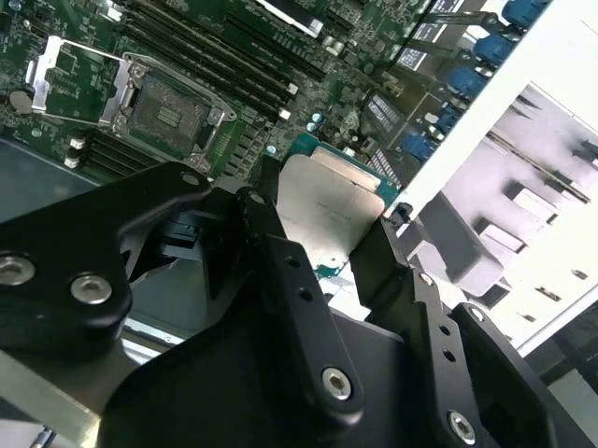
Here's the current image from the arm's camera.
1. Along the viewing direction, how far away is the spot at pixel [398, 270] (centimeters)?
12.3 cm
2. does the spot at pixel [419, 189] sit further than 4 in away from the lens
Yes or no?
yes
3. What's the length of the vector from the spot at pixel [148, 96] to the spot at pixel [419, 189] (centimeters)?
24.5 cm
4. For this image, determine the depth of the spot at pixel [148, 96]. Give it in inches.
12.5 in
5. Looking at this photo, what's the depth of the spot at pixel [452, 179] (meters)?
0.369 m
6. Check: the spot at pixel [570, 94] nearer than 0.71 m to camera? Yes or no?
yes
